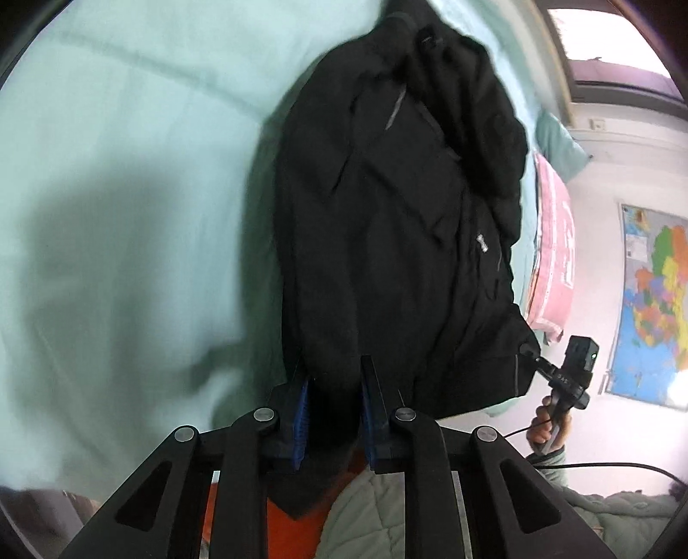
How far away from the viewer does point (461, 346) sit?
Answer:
roughly 325 millimetres
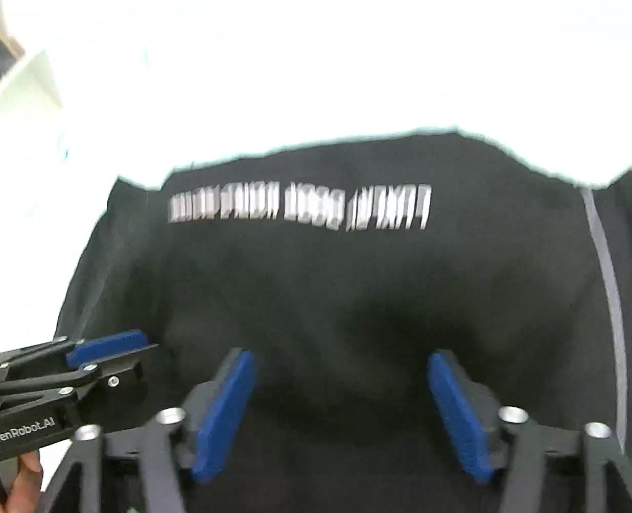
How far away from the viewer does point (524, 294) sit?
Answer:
roughly 143 millimetres
